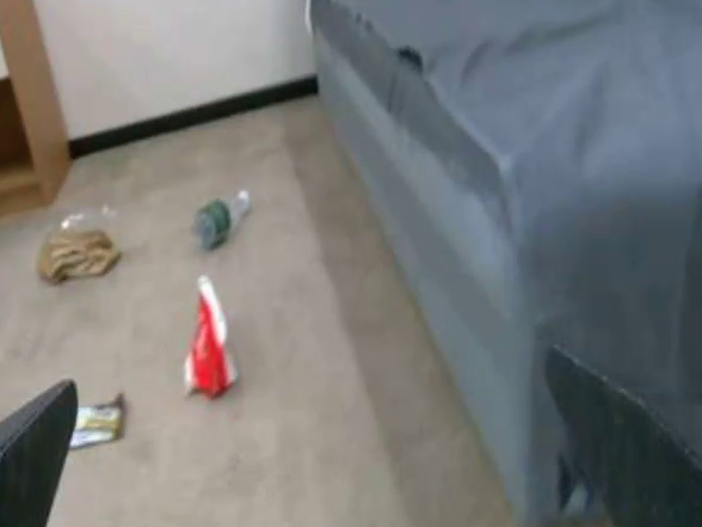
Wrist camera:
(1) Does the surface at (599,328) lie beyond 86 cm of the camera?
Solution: No.
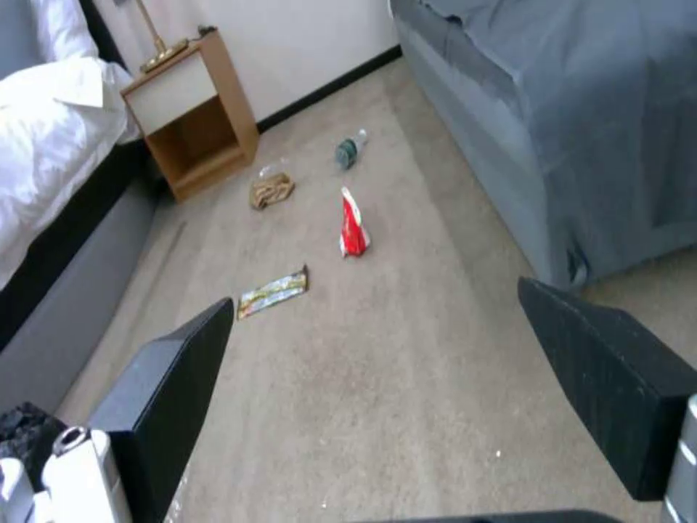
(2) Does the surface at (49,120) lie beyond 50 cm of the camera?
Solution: Yes.
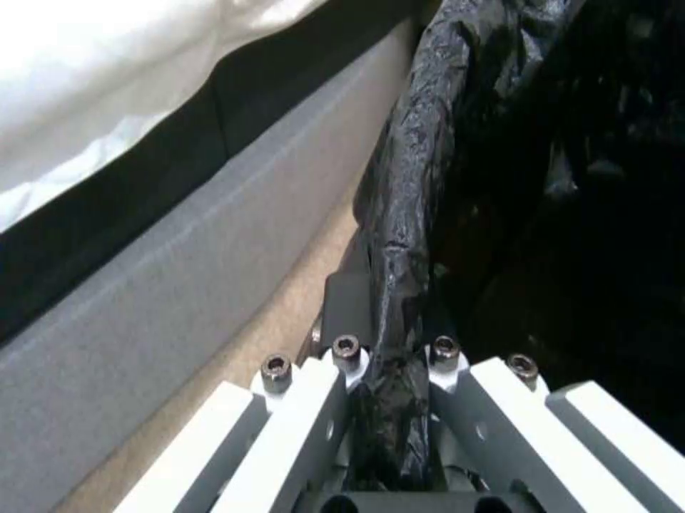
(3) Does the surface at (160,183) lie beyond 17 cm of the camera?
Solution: Yes.
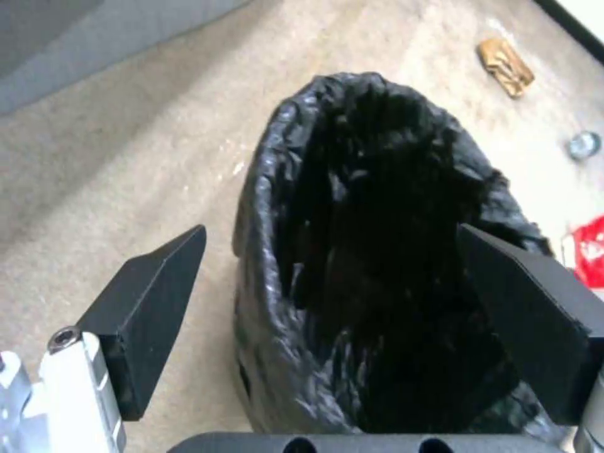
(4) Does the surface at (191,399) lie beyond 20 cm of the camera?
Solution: Yes.
